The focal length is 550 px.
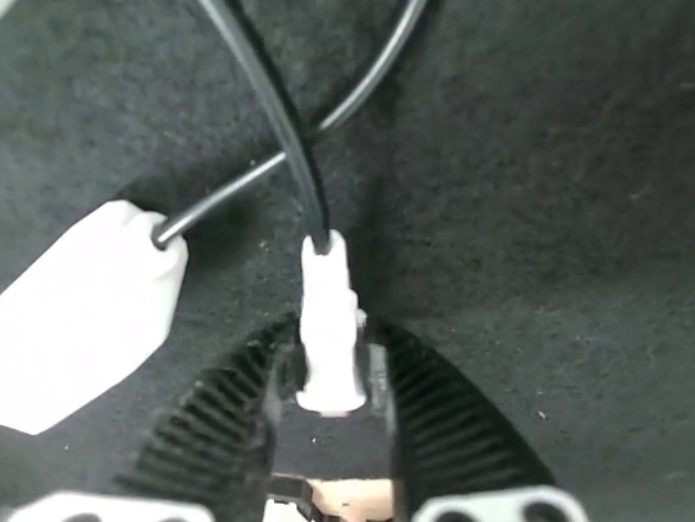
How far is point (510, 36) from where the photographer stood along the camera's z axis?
8.7 centimetres

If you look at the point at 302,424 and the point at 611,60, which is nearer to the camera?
the point at 611,60

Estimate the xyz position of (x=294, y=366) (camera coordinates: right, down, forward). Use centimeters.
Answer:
(-1.1, 2.2, 11.5)

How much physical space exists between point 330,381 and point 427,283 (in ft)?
0.10

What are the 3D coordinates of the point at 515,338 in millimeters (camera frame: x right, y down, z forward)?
(40, 18, 131)

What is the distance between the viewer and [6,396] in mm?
109

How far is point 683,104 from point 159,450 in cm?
10.3

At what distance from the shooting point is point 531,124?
0.314 feet

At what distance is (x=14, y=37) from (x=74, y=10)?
12 millimetres

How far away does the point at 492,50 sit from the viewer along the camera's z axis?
0.289 ft

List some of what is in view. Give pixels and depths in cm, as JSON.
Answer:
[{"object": "small white two-prong plug", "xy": [328, 295], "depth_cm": 10.9}, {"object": "white outlet socket", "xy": [75, 319], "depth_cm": 10.1}]

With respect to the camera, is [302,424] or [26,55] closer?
[26,55]

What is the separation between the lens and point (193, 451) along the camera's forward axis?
0.295ft

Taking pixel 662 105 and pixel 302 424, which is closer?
pixel 662 105

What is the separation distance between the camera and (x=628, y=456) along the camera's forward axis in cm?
16.0

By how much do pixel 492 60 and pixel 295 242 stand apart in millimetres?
52

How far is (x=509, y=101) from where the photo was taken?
9.3 cm

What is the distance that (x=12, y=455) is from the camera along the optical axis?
17.7 cm
